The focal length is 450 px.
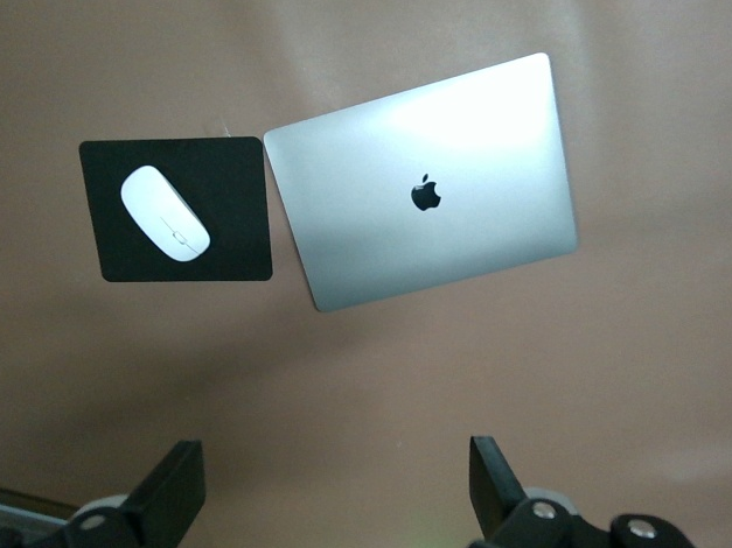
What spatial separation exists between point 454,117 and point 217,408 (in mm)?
453

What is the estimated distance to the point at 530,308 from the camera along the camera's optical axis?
20.72 inches

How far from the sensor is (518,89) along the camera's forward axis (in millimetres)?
462

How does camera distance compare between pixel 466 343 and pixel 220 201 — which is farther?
pixel 466 343

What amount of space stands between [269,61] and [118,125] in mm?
181

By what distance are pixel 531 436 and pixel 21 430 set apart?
0.673m

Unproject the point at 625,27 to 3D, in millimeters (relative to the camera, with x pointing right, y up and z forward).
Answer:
(257, 245, 446)

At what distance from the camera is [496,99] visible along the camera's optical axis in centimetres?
46.5

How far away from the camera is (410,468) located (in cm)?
59.0

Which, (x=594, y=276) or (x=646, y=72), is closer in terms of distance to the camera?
(x=646, y=72)

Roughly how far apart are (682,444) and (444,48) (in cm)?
56.1

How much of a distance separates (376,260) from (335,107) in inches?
6.70

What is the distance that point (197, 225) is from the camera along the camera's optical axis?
0.500 m

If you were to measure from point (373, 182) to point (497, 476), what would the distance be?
40.2cm

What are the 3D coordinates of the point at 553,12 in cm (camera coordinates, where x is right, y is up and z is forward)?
(18.6, 26.0, 44.6)

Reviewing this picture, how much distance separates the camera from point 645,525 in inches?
3.72

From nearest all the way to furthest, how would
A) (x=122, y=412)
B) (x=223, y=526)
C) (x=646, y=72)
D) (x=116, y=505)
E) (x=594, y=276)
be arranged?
(x=116, y=505)
(x=646, y=72)
(x=594, y=276)
(x=122, y=412)
(x=223, y=526)

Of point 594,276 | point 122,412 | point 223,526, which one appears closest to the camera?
point 594,276

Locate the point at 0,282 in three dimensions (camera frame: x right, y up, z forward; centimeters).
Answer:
(-44.3, -1.1, 54.6)

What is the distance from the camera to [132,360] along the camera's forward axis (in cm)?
56.6

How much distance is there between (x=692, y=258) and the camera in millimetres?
503

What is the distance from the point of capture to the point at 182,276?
534 mm

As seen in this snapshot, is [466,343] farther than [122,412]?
No
